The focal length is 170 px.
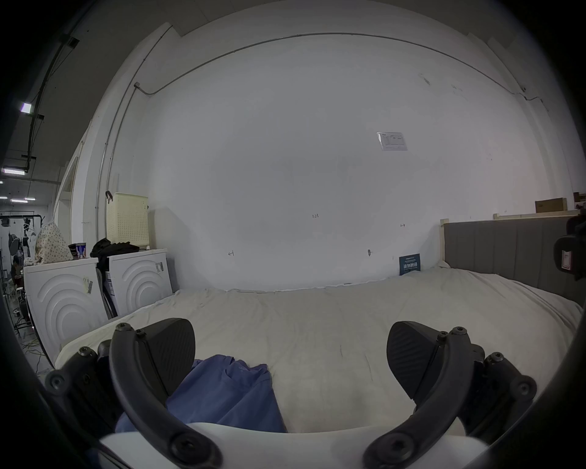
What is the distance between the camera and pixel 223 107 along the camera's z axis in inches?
47.85

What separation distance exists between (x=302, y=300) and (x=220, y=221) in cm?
83.2

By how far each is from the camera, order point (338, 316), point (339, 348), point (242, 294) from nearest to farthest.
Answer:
1. point (339, 348)
2. point (338, 316)
3. point (242, 294)

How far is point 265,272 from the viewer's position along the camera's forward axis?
1.194 meters

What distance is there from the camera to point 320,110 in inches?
43.64

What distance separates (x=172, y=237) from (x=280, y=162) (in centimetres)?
114.8

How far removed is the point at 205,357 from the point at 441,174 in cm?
177.4

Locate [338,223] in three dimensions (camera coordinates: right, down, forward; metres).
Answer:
(0.295, -0.076, 1.122)

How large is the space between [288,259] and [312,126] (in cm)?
98.4

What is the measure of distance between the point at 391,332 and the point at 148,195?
210.1cm

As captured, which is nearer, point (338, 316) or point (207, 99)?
point (338, 316)

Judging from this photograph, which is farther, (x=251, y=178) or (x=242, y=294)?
(x=251, y=178)

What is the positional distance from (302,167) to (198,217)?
0.907 meters

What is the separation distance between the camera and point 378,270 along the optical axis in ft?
3.553

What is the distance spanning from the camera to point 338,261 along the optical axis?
1122 millimetres

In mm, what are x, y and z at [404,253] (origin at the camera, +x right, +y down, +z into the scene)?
(777, 127, 1055)

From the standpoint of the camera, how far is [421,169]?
1020 mm

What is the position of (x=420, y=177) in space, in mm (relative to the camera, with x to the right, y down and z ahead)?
(949, -434, 1023)

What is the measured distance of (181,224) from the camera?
4.285 feet

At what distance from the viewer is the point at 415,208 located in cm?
103.8

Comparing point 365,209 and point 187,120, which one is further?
point 187,120

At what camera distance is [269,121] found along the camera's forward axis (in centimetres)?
116.3

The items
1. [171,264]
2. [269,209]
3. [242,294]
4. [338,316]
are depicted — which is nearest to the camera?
[338,316]
